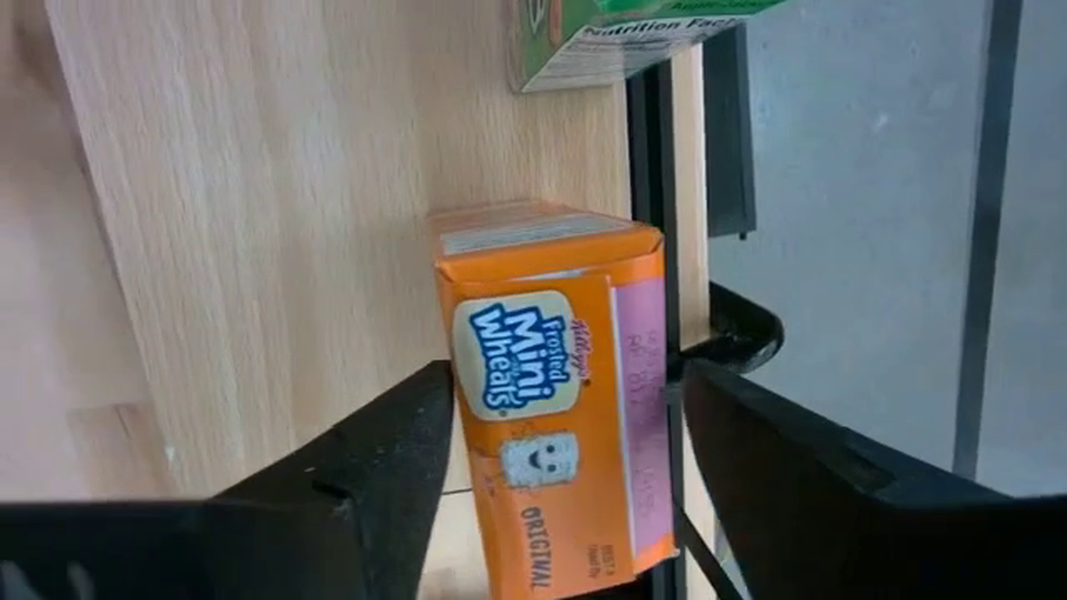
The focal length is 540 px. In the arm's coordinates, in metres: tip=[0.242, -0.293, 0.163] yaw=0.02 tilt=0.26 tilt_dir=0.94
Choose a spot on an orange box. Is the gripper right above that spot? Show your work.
Orange box: pixel (559, 384)
Going straight down, the gripper lands at: (584, 387)
Error right in the picture: about -0.007 m
Error up in the picture: about 0.003 m
Picture right, in the arm's axes = (cos(yaw), sin(yaw)) = (cos(0.02), sin(0.02)) = (1.000, 0.020)
Picture up, in the arm's axes = (-sin(yaw), cos(yaw)) = (-0.020, 1.000)
Move = error right * picture right + error up * picture up = -0.007 * (1.000, 0.020) + 0.003 * (-0.020, 1.000) = (-0.007, 0.003) m
New position = tip + move = (0.242, -0.293) + (-0.007, 0.003) = (0.235, -0.290) m
Distance to move = sqrt((-0.007)^2 + 0.003^2) = 0.008 m
Lined up (within 0.02 m)? 0.008 < 0.02, so yes
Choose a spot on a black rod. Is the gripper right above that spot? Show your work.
Black rod: pixel (656, 150)
Going straight down, the gripper lands at: (584, 387)
Error right in the picture: about 0.067 m
Error up in the picture: about 0.062 m
Picture right, in the arm's axes = (cos(yaw), sin(yaw)) = (cos(0.02), sin(0.02)) = (1.000, 0.020)
Picture up, in the arm's axes = (-sin(yaw), cos(yaw)) = (-0.020, 1.000)
Move = error right * picture right + error up * picture up = 0.067 * (1.000, 0.020) + 0.062 * (-0.020, 1.000) = (0.066, 0.063) m
New position = tip + move = (0.242, -0.293) + (0.066, 0.063) = (0.308, -0.230) m
Distance to move = sqrt(0.066^2 + 0.063^2) = 0.091 m
Lined up (within 0.02 m)? 0.091 >= 0.02, so no
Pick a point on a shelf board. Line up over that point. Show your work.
Shelf board: pixel (250, 199)
Going straight down, the gripper lands at: (584, 387)
Error right in the picture: about -0.097 m
Error up in the picture: about 0.040 m
Picture right, in the arm's axes = (cos(yaw), sin(yaw)) = (cos(0.02), sin(0.02)) = (1.000, 0.020)
Picture up, in the arm's axes = (-sin(yaw), cos(yaw)) = (-0.020, 1.000)
Move = error right * picture right + error up * picture up = -0.097 * (1.000, 0.020) + 0.040 * (-0.020, 1.000) = (-0.098, 0.038) m
New position = tip + move = (0.242, -0.293) + (-0.098, 0.038) = (0.144, -0.255) m
Distance to move = sqrt((-0.098)^2 + 0.038^2) = 0.105 m
Already lined up (within 0.02 m)? 0.105 >= 0.02, so no
